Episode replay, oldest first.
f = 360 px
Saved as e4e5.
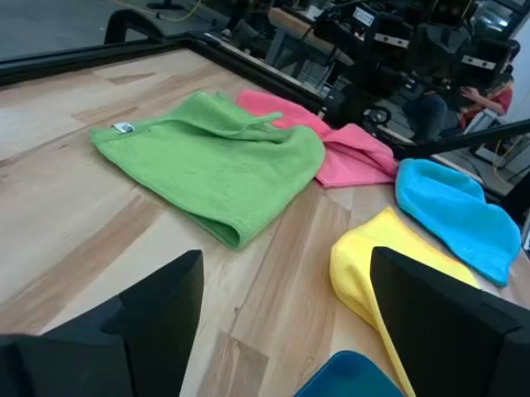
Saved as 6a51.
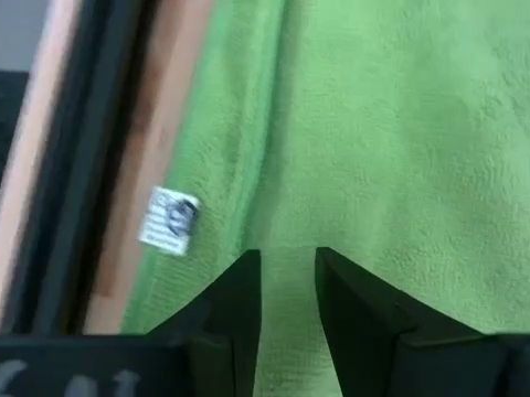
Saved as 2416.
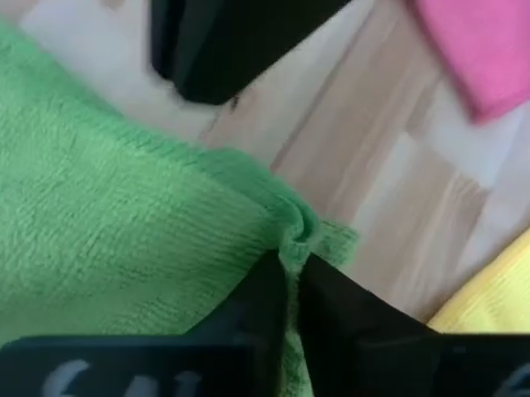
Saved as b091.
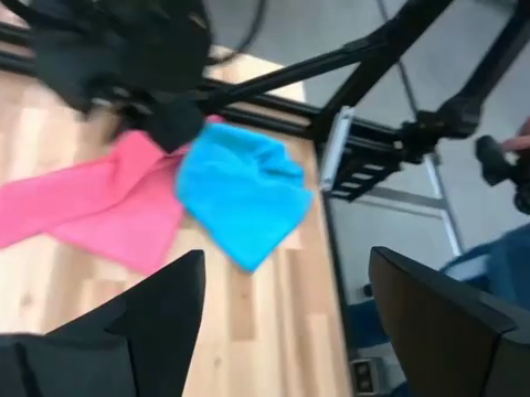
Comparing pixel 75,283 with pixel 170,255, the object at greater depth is pixel 170,255.
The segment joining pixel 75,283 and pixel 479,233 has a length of 96.4 in.
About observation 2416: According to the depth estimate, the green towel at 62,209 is 4.1 in from the camera.
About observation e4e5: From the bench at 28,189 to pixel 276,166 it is 10.8 in.
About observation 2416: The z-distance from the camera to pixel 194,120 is 4.9 in.
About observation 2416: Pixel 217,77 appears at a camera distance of 2.5 in.
